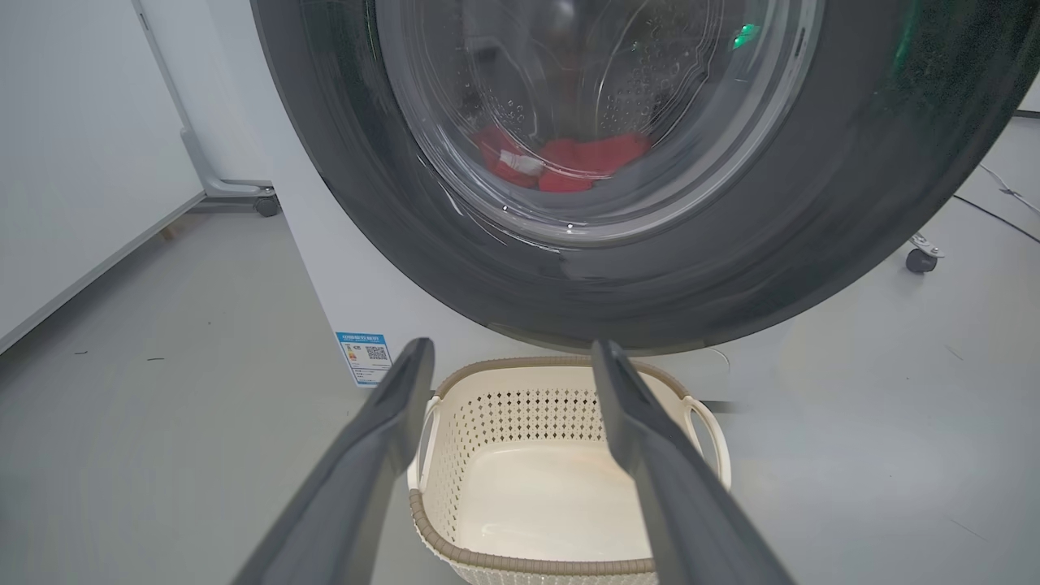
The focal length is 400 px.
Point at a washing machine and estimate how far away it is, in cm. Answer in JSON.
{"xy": [575, 171], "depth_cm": 40.4}
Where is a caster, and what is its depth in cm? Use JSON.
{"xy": [265, 205], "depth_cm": 97.1}
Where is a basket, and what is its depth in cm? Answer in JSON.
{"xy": [522, 490], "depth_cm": 47.2}
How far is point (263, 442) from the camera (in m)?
0.515
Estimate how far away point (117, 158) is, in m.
0.754
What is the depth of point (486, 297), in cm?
37.8
